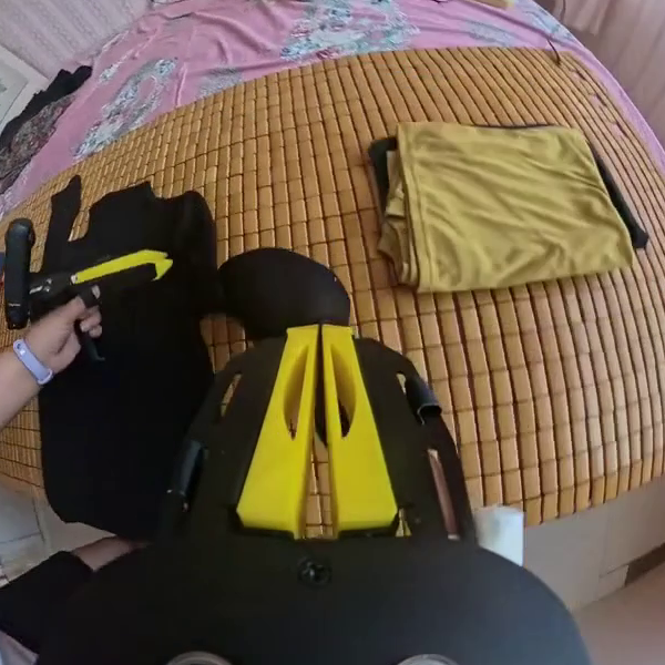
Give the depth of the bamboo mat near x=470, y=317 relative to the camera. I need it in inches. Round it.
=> 12 inches
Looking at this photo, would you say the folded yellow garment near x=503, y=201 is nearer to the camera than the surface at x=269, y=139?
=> yep
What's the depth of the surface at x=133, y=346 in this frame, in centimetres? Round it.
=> 37 centimetres
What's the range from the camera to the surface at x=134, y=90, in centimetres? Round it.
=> 53 centimetres
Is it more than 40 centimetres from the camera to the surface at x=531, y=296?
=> nope
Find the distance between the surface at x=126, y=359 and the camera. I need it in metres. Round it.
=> 0.36 metres
